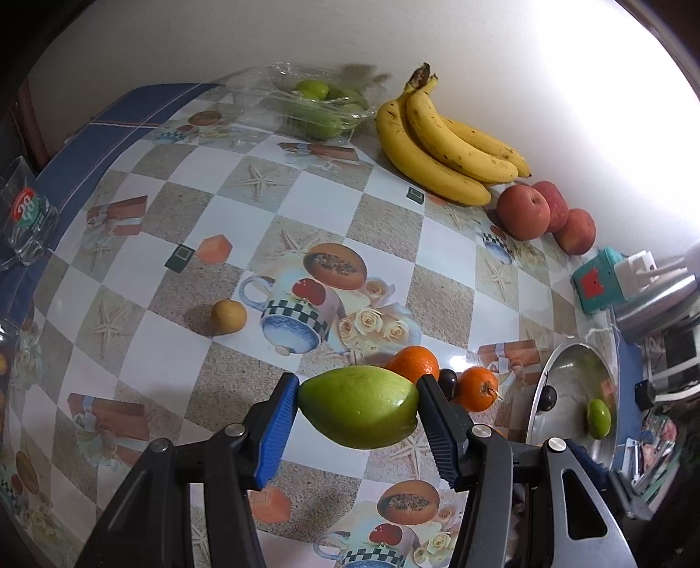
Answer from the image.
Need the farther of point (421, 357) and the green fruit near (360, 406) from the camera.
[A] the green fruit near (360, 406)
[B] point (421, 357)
B
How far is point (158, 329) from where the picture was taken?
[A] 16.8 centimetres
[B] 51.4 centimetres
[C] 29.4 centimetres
A
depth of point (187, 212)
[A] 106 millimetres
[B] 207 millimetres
B
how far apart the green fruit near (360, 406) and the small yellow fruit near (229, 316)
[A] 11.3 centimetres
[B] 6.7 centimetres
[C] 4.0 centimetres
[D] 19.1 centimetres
A
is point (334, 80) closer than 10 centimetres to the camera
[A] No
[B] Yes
A
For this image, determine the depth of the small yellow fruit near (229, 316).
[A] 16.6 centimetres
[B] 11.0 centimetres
A
